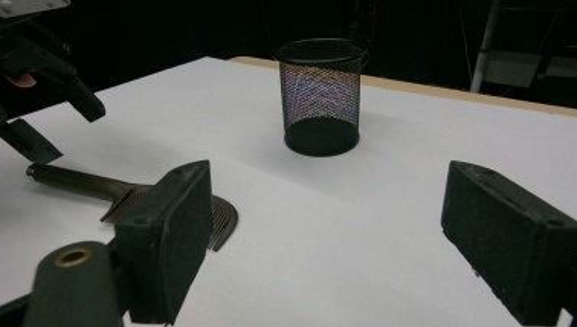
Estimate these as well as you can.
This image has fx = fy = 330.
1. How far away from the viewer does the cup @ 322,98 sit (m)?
0.303 m.
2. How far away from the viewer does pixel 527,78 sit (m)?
1.378 m.
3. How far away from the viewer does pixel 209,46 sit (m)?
1.632 m.
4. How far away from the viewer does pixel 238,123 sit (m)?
0.419 m.
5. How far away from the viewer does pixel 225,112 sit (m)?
0.449 m.
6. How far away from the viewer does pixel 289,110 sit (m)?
0.330 m.
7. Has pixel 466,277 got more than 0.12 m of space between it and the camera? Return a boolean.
True
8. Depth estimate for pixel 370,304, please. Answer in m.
0.198 m.
